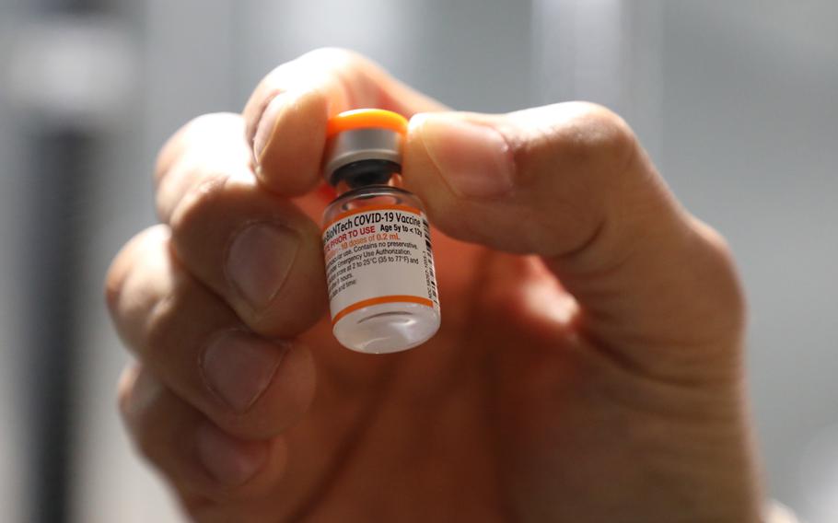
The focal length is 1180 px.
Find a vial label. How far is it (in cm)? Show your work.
Pixel: (378, 259)
Edges: (326, 272), (430, 247)
Apparent size = √((430 − 326)² + (272 − 247)²) = 107 px
Actual size ≈ 1.6 cm
Depth = focal length × actual size / apparent size = 1180 × 1.6 / 107 = 17.6 cm
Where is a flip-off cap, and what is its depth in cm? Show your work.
Pixel: (363, 139)
Edges: (323, 155), (406, 122)
Apparent size = √((406 − 323)² + (155 − 122)²) = 89 px
Actual size ≈ 1.4 cm
Depth = focal length × actual size / apparent size = 1180 × 1.4 / 89 = 18.6 cm
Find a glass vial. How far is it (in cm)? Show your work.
Pixel: (376, 239)
Edges: (359, 110), (390, 352)
Apparent size = √((390 − 359)² + (352 − 110)²) = 244 px
Actual size ≈ 3.6 cm
Depth = focal length × actual size / apparent size = 1180 × 3.6 / 244 = 17.4 cm
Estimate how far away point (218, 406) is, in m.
0.201
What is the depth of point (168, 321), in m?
0.205
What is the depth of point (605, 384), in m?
0.224
